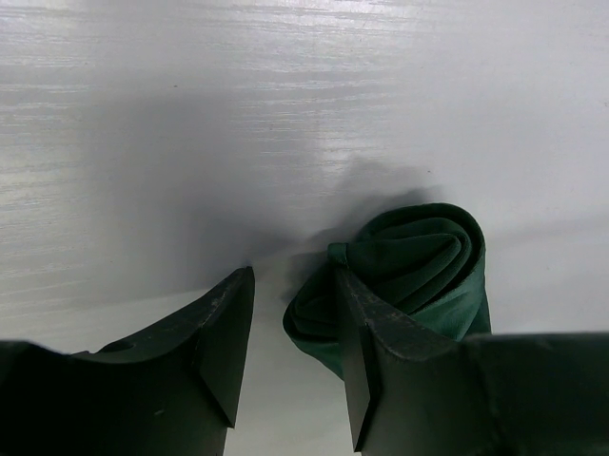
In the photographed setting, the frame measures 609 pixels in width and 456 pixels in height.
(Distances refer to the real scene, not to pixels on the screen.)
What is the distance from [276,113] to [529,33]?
0.099m

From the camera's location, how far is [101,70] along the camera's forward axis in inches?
3.75

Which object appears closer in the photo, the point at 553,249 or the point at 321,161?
the point at 321,161

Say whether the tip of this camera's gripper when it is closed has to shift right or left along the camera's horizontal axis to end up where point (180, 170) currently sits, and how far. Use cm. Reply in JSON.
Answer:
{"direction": "left", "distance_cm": 3.4}

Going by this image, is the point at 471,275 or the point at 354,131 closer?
the point at 354,131

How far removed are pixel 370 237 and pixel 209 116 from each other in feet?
0.265

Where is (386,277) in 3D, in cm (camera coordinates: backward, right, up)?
(-15.4, 3.3, -1.8)

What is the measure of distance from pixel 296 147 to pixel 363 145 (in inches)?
1.03

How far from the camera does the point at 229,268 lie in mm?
146

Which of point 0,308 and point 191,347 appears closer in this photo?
point 191,347

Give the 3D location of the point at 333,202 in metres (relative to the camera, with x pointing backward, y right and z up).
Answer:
(-0.146, 0.010, 0.012)

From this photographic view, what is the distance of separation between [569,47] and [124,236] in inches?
7.10

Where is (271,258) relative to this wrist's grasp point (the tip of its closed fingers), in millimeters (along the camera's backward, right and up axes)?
(-2, -9, 6)

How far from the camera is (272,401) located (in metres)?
0.210

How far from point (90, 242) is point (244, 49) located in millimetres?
78

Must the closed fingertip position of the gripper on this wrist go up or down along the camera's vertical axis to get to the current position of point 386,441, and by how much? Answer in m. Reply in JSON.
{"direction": "down", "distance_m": 0.022}

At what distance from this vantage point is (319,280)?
0.512 ft

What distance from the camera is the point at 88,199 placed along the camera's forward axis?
0.369 ft

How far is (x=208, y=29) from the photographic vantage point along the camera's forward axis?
0.323 feet

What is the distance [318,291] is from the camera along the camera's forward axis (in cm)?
15.8

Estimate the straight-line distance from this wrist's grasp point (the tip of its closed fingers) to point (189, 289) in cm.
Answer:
4.1

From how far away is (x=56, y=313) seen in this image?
5.13 inches

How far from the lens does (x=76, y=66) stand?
0.093 meters

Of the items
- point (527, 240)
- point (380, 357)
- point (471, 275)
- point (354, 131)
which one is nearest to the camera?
point (380, 357)

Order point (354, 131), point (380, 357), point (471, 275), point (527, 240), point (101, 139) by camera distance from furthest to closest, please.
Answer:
point (527, 240), point (471, 275), point (354, 131), point (101, 139), point (380, 357)

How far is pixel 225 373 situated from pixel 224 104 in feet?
0.252

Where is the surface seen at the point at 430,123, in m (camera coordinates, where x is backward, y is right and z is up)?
(-0.141, 0.047, 0.042)
